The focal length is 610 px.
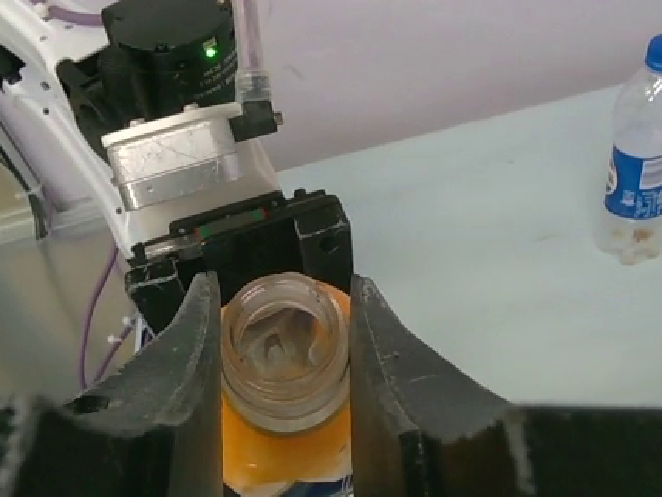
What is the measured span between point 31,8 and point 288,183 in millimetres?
482

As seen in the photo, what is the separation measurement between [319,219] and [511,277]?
18.01 inches

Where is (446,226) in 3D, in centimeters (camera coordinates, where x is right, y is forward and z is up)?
(13.5, 72.4, 2.6)

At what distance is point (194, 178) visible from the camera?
19.8cm

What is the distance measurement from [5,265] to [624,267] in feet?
2.608

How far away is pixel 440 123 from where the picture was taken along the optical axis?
92.4 centimetres

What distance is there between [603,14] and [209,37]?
760 millimetres

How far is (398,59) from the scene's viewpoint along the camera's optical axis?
0.840m

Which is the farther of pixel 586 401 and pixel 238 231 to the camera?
pixel 586 401

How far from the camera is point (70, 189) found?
34.92 inches

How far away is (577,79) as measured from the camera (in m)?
0.903

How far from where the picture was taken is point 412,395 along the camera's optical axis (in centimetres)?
7.7

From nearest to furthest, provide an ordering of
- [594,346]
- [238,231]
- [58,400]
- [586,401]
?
[238,231]
[586,401]
[594,346]
[58,400]

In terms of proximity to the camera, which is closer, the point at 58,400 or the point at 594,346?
the point at 594,346

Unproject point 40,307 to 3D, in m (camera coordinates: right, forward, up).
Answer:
(-0.374, 0.763, -0.076)

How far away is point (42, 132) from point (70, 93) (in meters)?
0.532

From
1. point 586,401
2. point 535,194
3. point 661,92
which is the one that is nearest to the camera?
point 661,92

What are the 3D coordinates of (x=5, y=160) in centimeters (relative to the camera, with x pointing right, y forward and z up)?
(-45.7, 81.7, 12.4)

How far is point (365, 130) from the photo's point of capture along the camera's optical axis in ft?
2.997

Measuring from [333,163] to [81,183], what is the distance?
0.380 m

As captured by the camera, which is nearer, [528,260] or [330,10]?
[528,260]

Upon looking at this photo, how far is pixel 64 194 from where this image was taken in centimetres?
89.1

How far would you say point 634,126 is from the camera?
1.732ft
